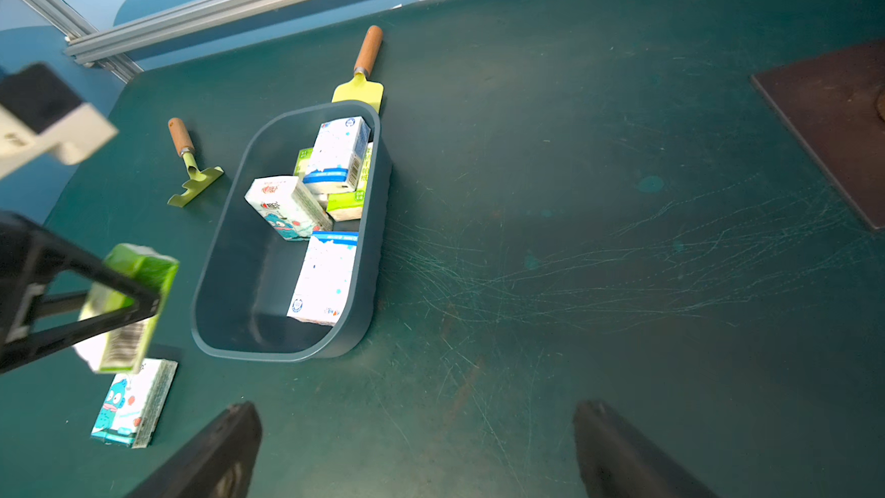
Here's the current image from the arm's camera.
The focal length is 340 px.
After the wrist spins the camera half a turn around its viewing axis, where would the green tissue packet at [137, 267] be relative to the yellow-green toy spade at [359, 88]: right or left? right
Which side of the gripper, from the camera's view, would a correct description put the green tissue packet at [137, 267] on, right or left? left
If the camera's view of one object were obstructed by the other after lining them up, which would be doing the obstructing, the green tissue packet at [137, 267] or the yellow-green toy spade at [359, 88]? the green tissue packet
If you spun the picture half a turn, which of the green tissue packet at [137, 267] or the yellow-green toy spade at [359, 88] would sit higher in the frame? the green tissue packet
